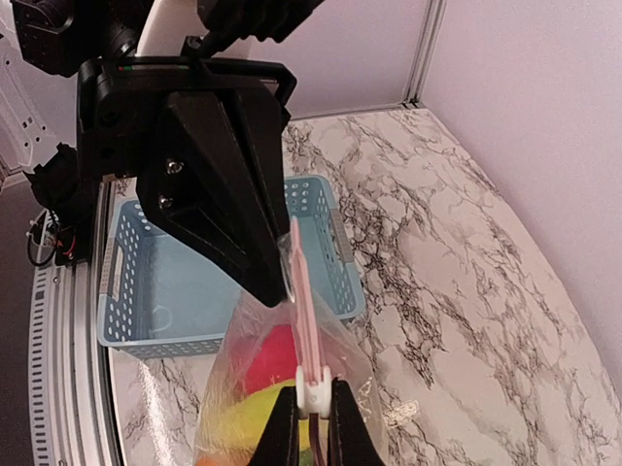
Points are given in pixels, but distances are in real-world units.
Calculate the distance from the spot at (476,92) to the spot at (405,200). Around 30.4cm.
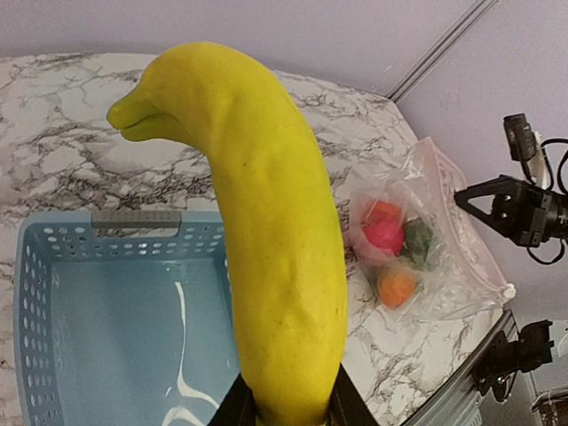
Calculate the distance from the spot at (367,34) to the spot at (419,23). Around 16.0cm.
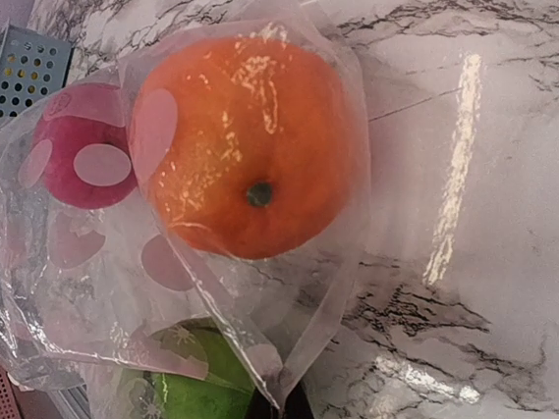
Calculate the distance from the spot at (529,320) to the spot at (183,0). Around 25.6cm.
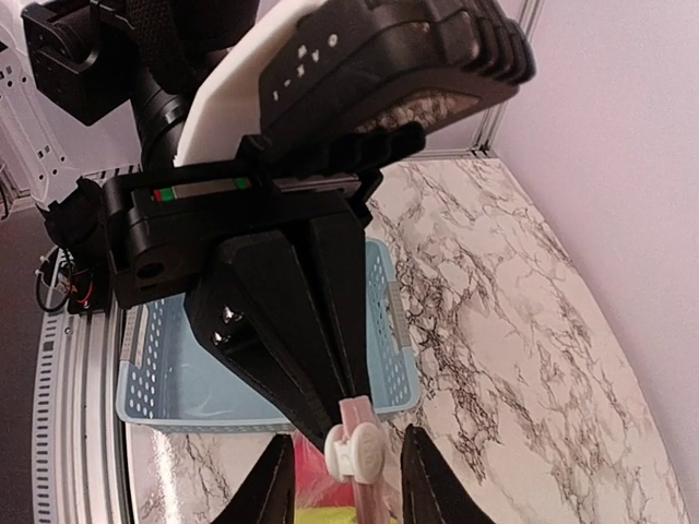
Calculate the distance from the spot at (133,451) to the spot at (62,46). Around 39.7cm.
